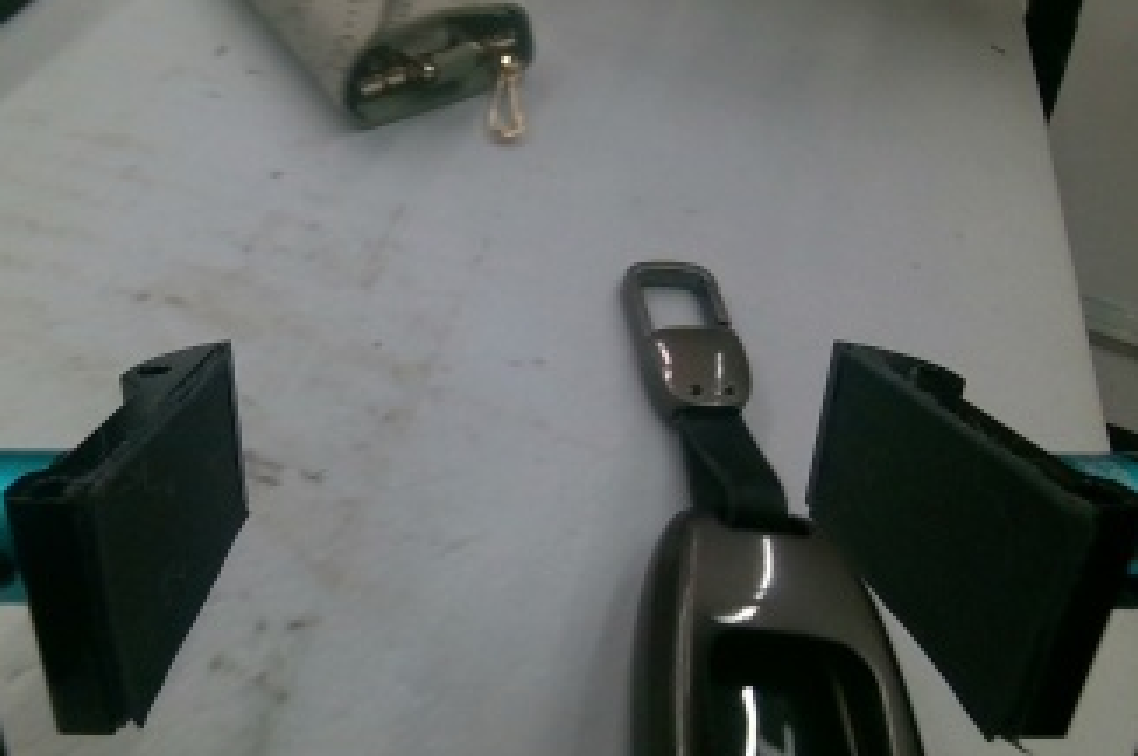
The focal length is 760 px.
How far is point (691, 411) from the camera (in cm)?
15.0
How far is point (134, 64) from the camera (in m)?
0.215
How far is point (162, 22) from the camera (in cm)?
22.9
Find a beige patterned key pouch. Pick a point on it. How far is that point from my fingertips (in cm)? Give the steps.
Where the fingertips would meet: pixel (523, 428), depth ≈ 11.4 cm
Beige patterned key pouch: pixel (404, 33), depth ≈ 19.2 cm
Forward = object depth - fingertip depth = 19.2 - 11.4 = 7.8 cm
Right of the fingertips ≈ -2.3 cm
Down from the fingertips ≈ -9.5 cm
Total distance = √(forward² + right² + down²) = √(7.8² + (-2.3)² + (-9.5)²) = 12.5 cm
